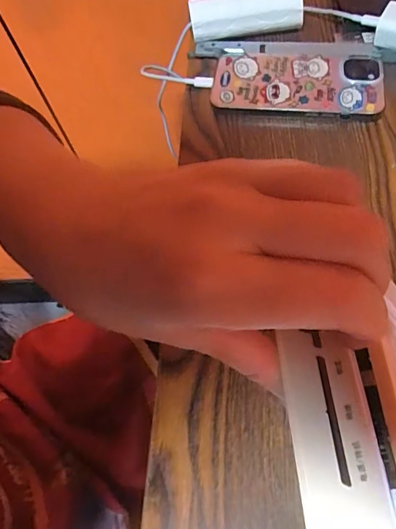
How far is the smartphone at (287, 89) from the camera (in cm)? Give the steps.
Edge pixels: (212, 81), (384, 89)
True span across the line of sight: about 14.6 cm
Span in the image = sqrt((384 - 212)^2 + (89 - 81)^2) = 172 px
Focal length: about 430 px
Depth = focal length * true span / span in the image = 430 * 14.6 / 172 = 36.5 cm
